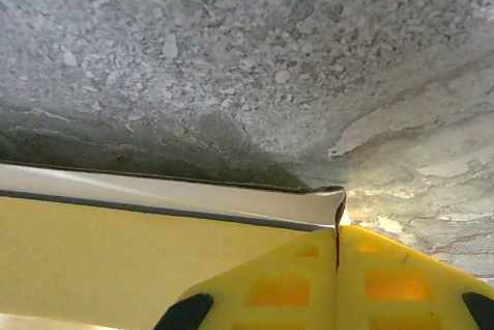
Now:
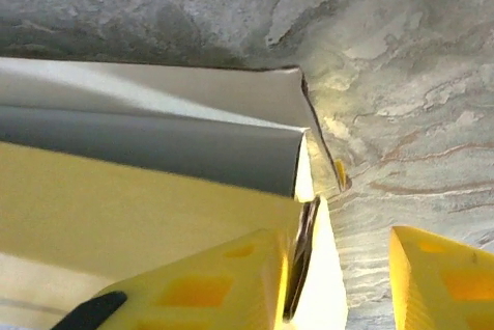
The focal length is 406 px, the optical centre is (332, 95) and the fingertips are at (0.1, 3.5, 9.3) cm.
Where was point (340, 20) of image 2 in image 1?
[421, 143]
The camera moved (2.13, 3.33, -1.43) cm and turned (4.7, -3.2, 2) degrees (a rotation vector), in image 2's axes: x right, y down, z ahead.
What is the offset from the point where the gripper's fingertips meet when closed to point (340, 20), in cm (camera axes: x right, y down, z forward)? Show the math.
Same point in image 1: (421, 143)
Lens distortion: small
Without the rotation = (421, 143) rotated by (-4.7, 3.2, -2) degrees = (449, 174)
Disparity in y = 174 − 20 = 154 px
Pixels from centre = 174 − 95 = 79 px
Depth = (focal length × move down − pixels from centre × move ahead) ÷ disparity = (406 × 3.33 − 79 × (-1.43)) ÷ 154 = (1351.98 − (-112.97)) ÷ 154 = 1464.95 ÷ 154 = 9.5 cm
Right of the camera = (x − centre x) × depth ÷ focal length = (340 − 332) × 9.5 ÷ 406 = 0.2 cm
Down from the camera = (y − centre y) × depth ÷ focal length = (20 − 95) × 9.5 ÷ 406 = -1.8 cm
Offset = (right, down, depth) − fingertips = (0.2, -1.8, 9.5) − (0.1, 3.5, 9.3) = (0.1, -5.3, 0.2) cm
Is that point where the fingertips would close? no
